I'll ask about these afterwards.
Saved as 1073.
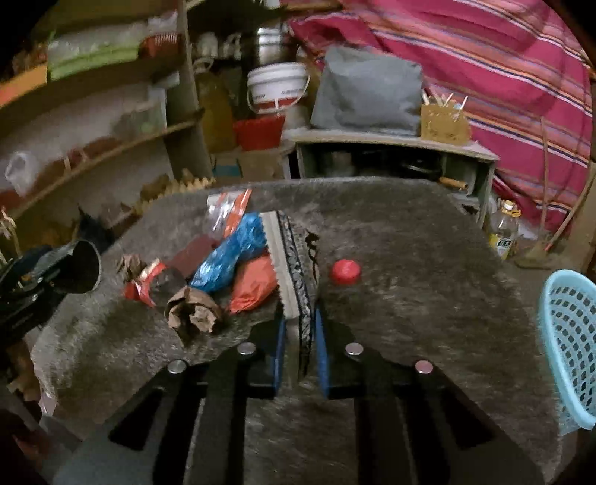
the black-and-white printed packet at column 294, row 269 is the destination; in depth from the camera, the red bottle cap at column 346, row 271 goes closer
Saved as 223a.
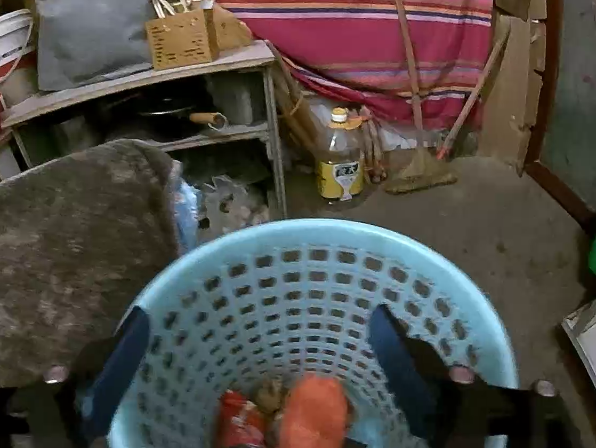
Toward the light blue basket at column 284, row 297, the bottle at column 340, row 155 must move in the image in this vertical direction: down.
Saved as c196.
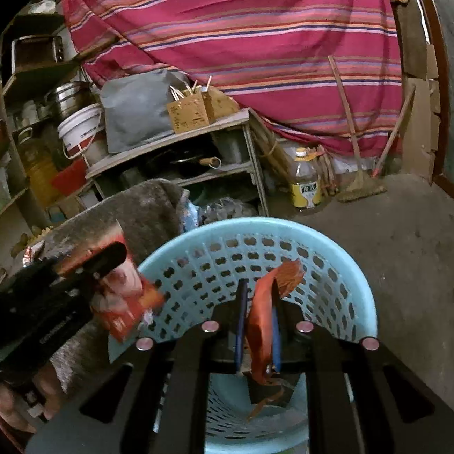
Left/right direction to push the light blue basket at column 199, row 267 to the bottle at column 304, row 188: right.
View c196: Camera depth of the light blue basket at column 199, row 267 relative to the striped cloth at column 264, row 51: closer.
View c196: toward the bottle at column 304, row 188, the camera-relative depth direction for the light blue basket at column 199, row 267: farther
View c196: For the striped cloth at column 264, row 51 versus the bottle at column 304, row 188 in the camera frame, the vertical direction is up.
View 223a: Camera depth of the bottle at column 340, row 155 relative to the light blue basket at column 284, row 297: farther.
